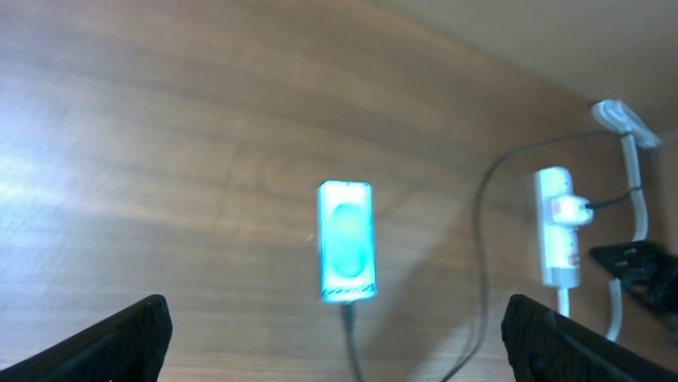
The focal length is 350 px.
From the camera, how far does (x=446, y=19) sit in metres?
0.545

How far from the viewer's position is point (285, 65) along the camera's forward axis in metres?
0.439

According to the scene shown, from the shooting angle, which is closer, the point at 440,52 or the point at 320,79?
the point at 320,79

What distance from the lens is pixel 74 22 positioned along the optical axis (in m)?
0.348

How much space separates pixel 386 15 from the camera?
52.9 centimetres

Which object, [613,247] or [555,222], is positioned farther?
[555,222]

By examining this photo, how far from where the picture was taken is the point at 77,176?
1.059 ft

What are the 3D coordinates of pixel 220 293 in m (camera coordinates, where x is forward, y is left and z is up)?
(0.354, 0.123, -0.104)

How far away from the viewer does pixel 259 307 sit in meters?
0.366

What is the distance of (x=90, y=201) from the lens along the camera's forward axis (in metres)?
0.323

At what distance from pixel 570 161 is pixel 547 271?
0.750ft

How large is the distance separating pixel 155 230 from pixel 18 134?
0.478ft

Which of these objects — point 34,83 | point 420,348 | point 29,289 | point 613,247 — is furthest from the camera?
point 613,247

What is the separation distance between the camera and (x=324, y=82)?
45.8cm

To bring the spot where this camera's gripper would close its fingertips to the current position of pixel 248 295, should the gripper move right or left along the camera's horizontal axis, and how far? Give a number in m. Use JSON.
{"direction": "left", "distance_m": 0.096}

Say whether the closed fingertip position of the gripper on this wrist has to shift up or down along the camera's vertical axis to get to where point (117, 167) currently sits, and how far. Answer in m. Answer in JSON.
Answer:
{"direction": "up", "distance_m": 0.058}

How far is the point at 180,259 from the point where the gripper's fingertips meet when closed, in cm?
29.8

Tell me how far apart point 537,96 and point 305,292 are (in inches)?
22.50

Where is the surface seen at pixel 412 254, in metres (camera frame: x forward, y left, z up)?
(0.461, -0.097, -0.083)

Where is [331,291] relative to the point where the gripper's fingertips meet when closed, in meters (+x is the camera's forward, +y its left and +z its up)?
(0.305, 0.009, -0.081)

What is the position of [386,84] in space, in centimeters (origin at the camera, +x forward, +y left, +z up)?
(50.1, -6.7, 15.7)

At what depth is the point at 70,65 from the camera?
13.34 inches

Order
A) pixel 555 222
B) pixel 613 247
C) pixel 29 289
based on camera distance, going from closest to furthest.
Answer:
pixel 29 289 → pixel 613 247 → pixel 555 222

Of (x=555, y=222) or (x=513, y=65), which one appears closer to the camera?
(x=555, y=222)

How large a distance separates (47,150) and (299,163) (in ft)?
0.807

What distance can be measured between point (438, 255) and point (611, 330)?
39.7cm

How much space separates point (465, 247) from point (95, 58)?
0.509 m
